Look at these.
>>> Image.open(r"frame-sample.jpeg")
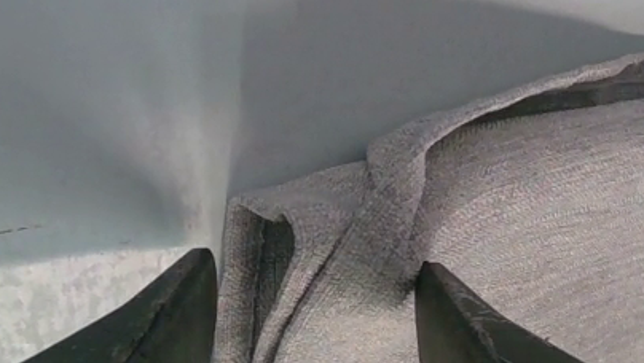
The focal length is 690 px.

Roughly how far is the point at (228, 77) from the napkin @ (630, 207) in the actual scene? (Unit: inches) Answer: 5.3
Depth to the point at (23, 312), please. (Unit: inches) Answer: 5.7
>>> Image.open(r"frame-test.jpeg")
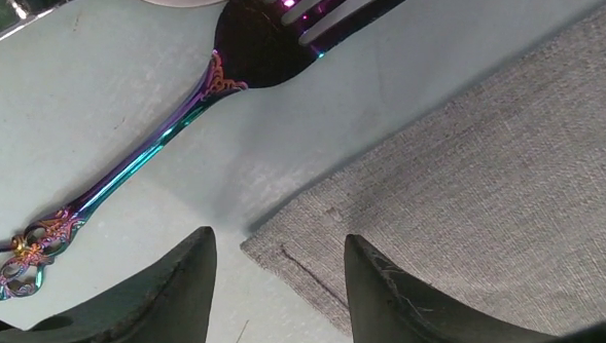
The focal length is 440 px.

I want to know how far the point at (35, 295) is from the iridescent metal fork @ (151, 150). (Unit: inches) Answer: 3.7
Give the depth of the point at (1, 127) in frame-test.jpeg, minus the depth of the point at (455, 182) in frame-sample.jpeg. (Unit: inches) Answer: -1.2
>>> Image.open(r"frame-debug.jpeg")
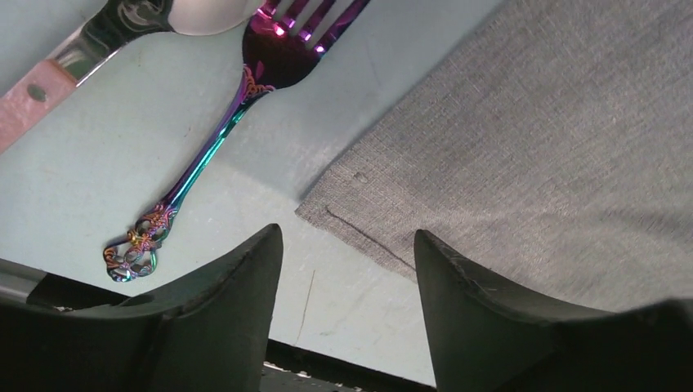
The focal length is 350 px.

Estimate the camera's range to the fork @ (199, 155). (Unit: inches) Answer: 5.9
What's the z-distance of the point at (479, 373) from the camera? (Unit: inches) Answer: 3.1
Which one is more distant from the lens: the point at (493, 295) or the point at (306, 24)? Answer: point at (306, 24)
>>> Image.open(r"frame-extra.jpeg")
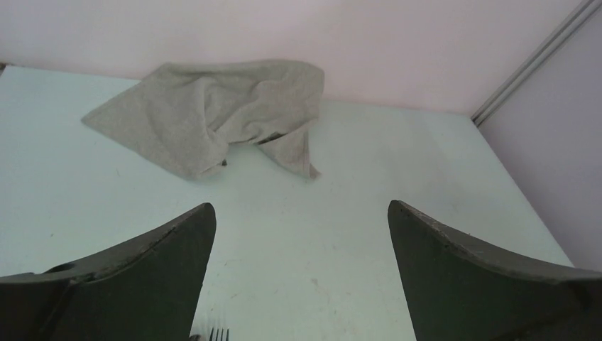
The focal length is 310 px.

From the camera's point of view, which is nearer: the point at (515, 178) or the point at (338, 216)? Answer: point at (338, 216)
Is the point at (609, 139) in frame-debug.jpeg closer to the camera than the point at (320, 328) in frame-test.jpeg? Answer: Yes.
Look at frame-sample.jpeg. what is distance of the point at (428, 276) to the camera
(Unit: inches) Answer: 5.2
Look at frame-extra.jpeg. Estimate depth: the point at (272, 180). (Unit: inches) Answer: 22.2
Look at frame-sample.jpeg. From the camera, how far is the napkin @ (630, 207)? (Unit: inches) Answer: 8.2
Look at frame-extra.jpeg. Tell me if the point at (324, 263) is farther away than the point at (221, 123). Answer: No.
